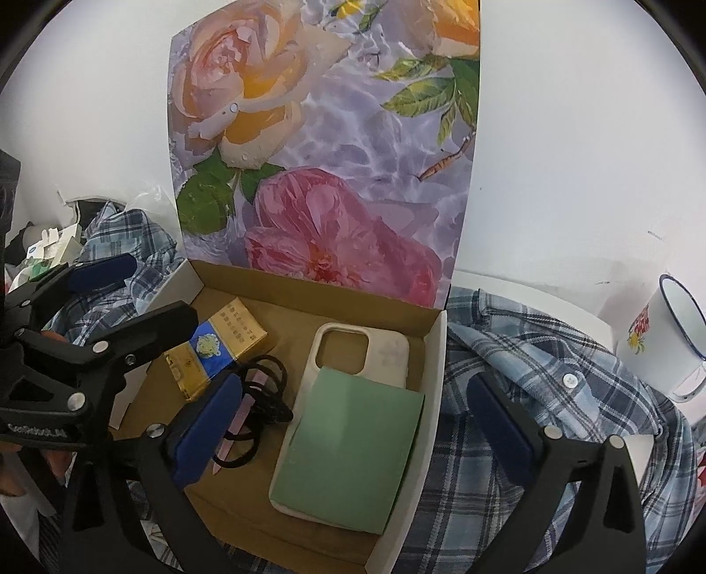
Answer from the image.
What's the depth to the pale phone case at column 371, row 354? It's about 18.8 cm away.
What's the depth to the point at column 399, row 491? It's about 12.4 cm away.
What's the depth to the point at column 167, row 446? It's about 5.7 cm away.
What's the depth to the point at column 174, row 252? It's about 30.3 cm away.
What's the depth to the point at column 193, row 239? It's about 26.3 cm away.
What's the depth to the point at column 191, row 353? It's about 18.3 cm away.
